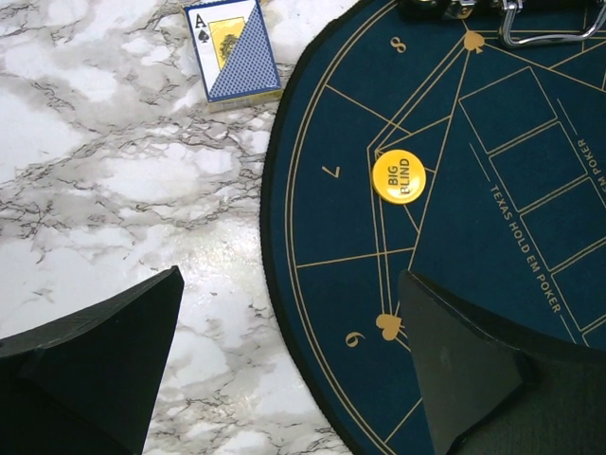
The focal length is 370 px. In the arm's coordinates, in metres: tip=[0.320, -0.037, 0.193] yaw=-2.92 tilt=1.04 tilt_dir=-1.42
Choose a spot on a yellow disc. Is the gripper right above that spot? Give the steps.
Yellow disc: pixel (398, 175)
Where the gripper would land: (274, 285)
Error right in the picture ≈ 0.110 m
Error up in the picture ≈ 0.098 m
Picture right, in the arm's axes = (cos(yaw), sin(yaw)) = (cos(-2.92), sin(-2.92)) = (-0.976, -0.220)
Picture up, in the arm's axes = (-sin(yaw), cos(yaw)) = (0.220, -0.976)
Move = error right × picture right + error up × picture up = 0.110 × (-0.976, -0.220) + 0.098 × (0.220, -0.976) = (-0.086, -0.120) m
Goal = tip + move = (0.320, -0.037) + (-0.086, -0.120) = (0.234, -0.157) m
Distance to move = √((-0.086)² + (-0.120)²) = 0.148 m
Lined up (within 0.02 m)? 0.148 ≥ 0.02, so no
